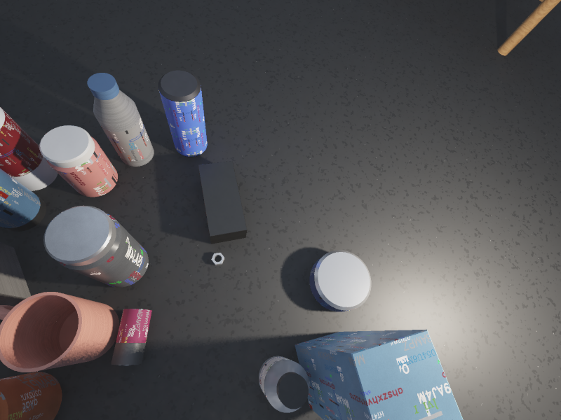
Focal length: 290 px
How long would a straight line from the bottle at [120, 120] to the jar at [78, 160] be, in centimeters?
=> ~7.0 cm
Determine whether the jar at [78, 160] or the surface at [16, 353] is closer to the camera.
=> The closer one is the surface at [16, 353].
Find the distance between the bottle at [120, 120] and the camera. Use centimeters.
=> It's roughly 36.7 cm from the lens.
Give me the range from the camera to the can at [340, 281]. Use centimeters.
=> The depth is 40.4 cm.
Q: distance between the surface at [319, 174] and the can at [340, 281], in centimeters?
=> approx 19.5 cm
How far away from the viewer does the surface at [355, 276] sit, in centimeters?
=> I'd estimate 41.0 cm.
